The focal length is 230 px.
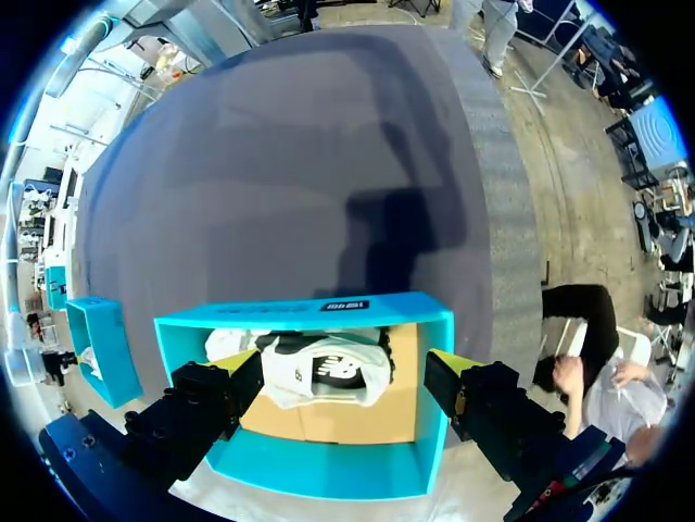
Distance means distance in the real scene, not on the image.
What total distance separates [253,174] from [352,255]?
0.22 metres

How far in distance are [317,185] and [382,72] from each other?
0.28 m

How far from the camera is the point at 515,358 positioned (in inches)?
12.15

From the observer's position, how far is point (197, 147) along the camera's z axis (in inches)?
14.67

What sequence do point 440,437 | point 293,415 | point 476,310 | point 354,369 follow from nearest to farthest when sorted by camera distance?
point 440,437 → point 354,369 → point 476,310 → point 293,415

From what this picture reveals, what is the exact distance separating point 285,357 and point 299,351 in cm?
2.0

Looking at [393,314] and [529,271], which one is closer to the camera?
[393,314]

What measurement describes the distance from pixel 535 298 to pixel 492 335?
11.3cm

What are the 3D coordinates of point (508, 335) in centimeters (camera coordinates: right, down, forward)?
(28.2, 11.9, 31.2)

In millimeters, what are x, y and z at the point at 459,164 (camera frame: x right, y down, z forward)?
(187, -167, 318)

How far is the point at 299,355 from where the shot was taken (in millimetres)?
250

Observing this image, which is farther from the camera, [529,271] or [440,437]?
[529,271]

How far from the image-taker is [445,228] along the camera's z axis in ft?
1.06

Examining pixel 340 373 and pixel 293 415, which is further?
pixel 293 415

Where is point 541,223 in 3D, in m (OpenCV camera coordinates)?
(0.359, -0.079, 0.303)

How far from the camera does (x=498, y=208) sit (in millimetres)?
314

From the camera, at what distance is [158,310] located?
1.281ft

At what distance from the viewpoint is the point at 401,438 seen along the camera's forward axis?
32.8 centimetres

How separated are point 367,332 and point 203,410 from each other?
270 mm

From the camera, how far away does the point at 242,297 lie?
0.36 m

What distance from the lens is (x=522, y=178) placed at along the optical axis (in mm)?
307

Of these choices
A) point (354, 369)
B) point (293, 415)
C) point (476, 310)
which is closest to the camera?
point (354, 369)

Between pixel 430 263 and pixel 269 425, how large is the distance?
424 mm
